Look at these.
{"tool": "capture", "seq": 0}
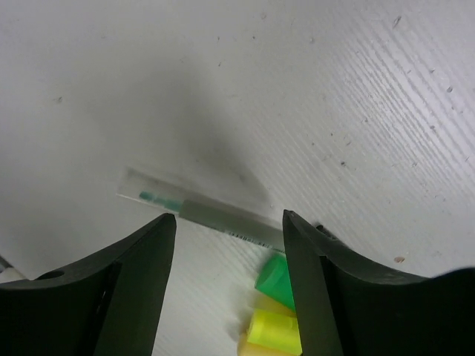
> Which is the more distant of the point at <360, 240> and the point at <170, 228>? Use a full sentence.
In terms of distance to the camera, between the point at <360, 240> and the point at <170, 228> the larger belongs to the point at <360, 240>.
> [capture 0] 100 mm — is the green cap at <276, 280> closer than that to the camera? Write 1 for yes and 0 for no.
0
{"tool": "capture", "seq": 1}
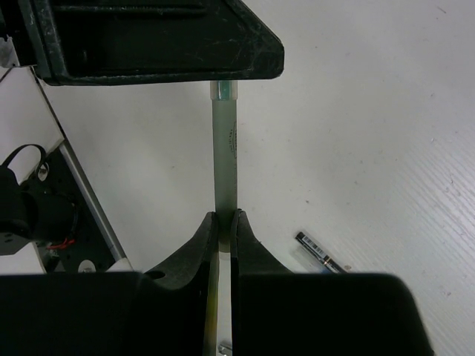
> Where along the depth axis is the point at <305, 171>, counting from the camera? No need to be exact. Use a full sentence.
The z-distance from the camera to the point at <305, 171> is 294 mm.
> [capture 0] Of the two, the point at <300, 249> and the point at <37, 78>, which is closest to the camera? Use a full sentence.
Of the point at <300, 249> and the point at <37, 78>, the camera is closer to the point at <300, 249>.
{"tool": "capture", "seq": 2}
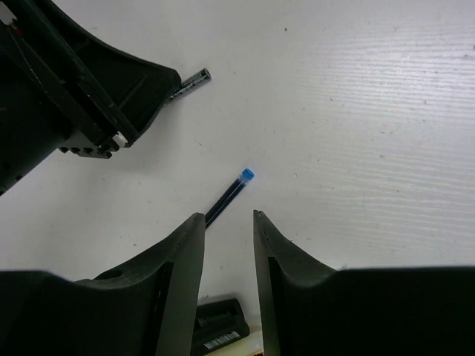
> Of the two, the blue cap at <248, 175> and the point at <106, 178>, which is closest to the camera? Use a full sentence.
Looking at the blue cap at <248, 175> and the point at <106, 178>, the camera sits closer to the blue cap at <248, 175>.
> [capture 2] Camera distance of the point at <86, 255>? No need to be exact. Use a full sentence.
Looking through the camera, the point at <86, 255> is about 312 mm away.
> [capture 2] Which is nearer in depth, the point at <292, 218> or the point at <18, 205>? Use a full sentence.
Weighing the point at <292, 218> against the point at <18, 205> for camera distance, the nearer is the point at <292, 218>.
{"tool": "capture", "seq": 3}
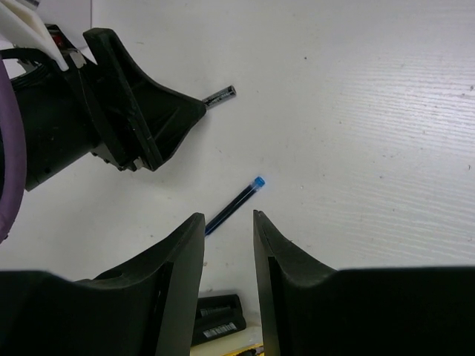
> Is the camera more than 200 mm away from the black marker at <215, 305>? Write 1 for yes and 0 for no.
1
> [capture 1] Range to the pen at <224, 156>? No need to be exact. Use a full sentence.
The z-distance from the camera to the pen at <224, 156> is 135 mm.
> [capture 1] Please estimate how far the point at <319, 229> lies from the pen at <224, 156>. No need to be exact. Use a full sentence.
The pen at <224, 156> lies at a distance from the point at <319, 229> of about 179 mm.
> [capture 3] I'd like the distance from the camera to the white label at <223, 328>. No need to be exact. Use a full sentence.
The range from the camera to the white label at <223, 328> is 265 mm.
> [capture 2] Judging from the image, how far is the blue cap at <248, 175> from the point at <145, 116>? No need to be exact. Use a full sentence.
The vector from the blue cap at <248, 175> to the point at <145, 116> has a length of 93 mm.
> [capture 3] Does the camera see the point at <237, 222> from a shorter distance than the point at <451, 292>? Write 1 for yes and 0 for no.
0
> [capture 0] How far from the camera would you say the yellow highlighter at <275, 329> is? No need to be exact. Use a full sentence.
Seen from the camera, the yellow highlighter at <275, 329> lies at a depth of 170 mm.
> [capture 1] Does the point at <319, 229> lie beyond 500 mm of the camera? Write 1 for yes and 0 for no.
0
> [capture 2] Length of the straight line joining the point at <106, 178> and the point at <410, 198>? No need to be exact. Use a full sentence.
The point at <106, 178> and the point at <410, 198> sit about 272 mm from each other.
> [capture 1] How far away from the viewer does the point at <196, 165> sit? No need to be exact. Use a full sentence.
Along the camera's viewing axis, the point at <196, 165> is 342 mm out.
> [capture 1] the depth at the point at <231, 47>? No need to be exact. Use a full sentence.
Measured from the camera, the point at <231, 47> is 112 mm away.
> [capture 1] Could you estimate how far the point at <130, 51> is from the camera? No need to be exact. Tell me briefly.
The depth of the point at <130, 51> is 109 mm.
